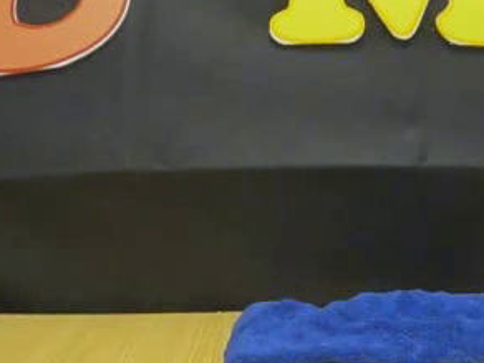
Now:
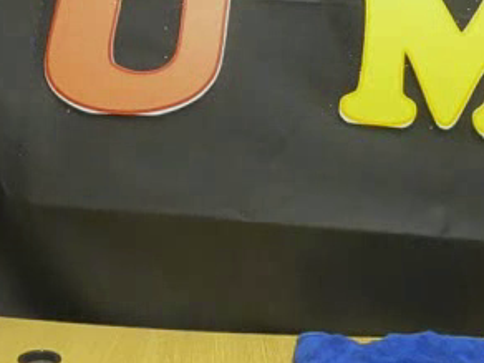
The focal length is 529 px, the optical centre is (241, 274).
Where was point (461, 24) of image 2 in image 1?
out of view
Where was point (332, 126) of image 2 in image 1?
[264, 51]
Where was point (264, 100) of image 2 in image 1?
[182, 33]
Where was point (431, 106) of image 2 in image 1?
[383, 16]
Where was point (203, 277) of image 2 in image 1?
[130, 246]
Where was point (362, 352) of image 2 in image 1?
[317, 317]
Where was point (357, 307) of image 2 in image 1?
[324, 266]
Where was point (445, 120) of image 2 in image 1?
[402, 29]
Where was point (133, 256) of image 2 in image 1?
[50, 228]
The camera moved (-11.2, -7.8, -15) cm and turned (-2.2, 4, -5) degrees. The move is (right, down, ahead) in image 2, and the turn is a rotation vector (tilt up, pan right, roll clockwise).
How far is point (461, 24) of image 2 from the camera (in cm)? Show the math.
In image 1: out of view, so can't triangulate
Depth ≈ 64.6 cm
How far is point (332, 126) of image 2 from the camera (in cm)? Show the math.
In image 1: (264, 51)
Lens distortion: too large to triangulate
Depth ≈ 69.4 cm
